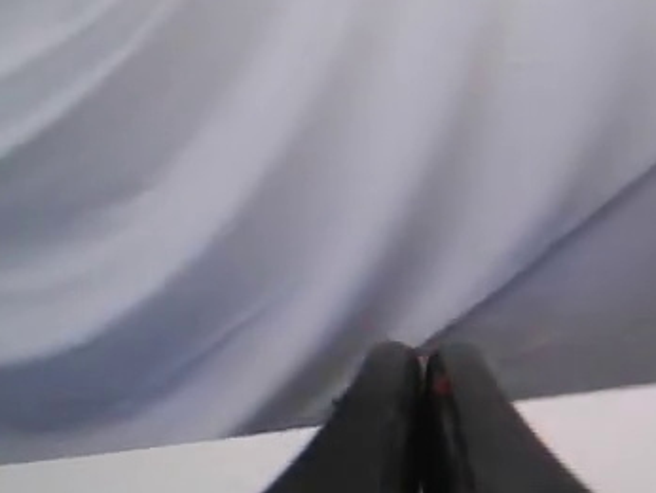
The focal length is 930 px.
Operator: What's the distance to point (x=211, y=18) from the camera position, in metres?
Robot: 1.21 metres or so.
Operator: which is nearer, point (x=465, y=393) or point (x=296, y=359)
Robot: point (x=465, y=393)
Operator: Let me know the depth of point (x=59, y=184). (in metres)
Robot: 1.32 metres.
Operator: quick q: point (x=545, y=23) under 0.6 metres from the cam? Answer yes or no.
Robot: No.
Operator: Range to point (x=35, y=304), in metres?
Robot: That's 1.40 metres.
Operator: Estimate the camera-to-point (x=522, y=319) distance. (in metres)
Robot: About 1.29 metres.
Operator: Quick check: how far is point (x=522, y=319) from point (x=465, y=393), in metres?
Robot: roughly 1.21 metres
